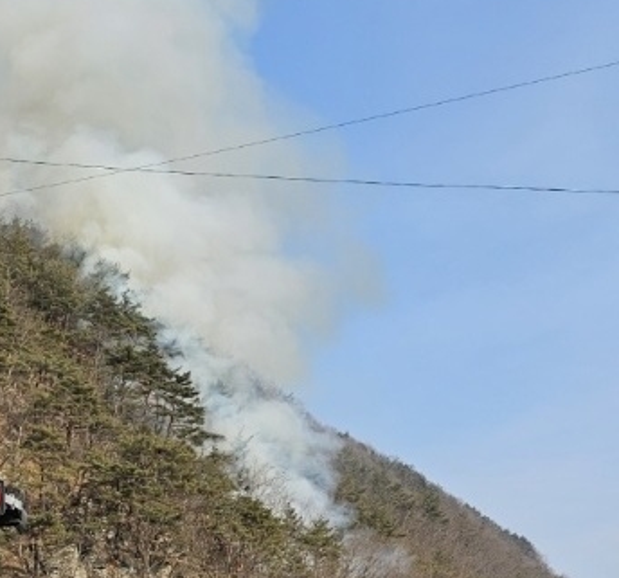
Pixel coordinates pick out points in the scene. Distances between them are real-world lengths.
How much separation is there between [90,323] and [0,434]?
18.1 m

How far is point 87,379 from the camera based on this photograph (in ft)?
195

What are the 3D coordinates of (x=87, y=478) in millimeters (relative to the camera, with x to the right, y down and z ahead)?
(-8811, 7507, 52781)

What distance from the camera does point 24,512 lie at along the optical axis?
31.0ft

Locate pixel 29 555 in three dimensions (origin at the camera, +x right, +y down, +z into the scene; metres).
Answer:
(-10.62, 10.13, 50.45)

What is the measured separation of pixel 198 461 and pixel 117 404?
8.68 meters

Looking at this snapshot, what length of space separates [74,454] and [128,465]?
534 cm

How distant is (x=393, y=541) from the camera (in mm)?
73825

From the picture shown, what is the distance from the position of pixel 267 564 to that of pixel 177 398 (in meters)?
11.2

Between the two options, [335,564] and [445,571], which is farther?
[445,571]

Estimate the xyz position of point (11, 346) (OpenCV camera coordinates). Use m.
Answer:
(-13.66, 2.67, 60.58)

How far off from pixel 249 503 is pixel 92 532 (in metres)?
6.60

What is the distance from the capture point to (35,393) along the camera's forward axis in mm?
59169

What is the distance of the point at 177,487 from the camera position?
53715mm

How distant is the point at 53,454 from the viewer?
53196 millimetres

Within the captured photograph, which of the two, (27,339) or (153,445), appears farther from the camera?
(27,339)

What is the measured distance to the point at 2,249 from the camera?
77.1 m

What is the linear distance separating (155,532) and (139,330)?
19636mm

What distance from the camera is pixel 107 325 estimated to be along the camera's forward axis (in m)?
73.2

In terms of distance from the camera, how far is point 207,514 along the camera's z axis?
184ft
